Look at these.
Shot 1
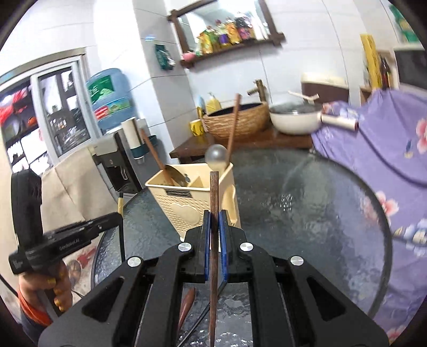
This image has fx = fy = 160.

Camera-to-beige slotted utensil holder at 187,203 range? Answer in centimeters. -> 24.3 cm.
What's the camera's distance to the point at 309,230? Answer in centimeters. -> 26.6 cm.
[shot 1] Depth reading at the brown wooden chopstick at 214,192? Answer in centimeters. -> 11.6 cm.
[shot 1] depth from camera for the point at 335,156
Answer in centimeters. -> 54.3 cm.
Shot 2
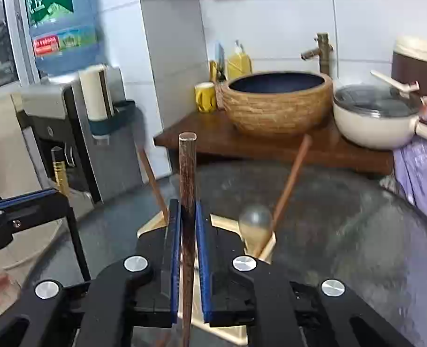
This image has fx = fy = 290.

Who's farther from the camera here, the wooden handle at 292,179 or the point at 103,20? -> The point at 103,20.
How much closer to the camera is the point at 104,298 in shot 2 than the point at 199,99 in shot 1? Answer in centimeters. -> 109.8 cm.
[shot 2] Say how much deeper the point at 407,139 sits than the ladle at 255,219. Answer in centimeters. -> 35.0 cm.
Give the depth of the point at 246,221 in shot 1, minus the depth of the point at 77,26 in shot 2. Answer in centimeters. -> -47.0 cm.
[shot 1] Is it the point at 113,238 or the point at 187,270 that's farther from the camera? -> The point at 113,238.
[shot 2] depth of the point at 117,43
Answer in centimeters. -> 95.4 cm.
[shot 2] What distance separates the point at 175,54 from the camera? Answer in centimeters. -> 104.4 cm.
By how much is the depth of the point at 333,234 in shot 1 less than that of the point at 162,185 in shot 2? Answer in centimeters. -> 48.2 cm.
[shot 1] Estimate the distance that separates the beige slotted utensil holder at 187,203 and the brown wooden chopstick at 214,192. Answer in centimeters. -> 13.7 cm.
